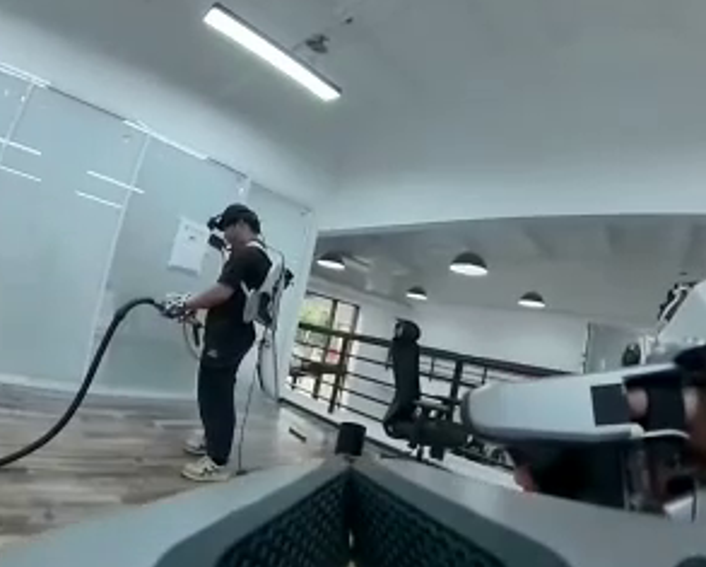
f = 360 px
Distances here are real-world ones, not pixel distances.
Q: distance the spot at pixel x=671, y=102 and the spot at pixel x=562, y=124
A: About 0.93 meters apart.
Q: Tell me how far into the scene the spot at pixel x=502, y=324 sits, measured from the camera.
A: Somewhere near 5.39 meters.
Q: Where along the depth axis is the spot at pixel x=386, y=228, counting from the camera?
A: Looks like 3.92 meters.
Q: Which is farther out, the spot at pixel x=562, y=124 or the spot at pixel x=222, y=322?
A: It would be the spot at pixel x=562, y=124.
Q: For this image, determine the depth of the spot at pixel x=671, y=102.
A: I'd estimate 2.18 meters.
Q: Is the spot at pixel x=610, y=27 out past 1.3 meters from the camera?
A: yes
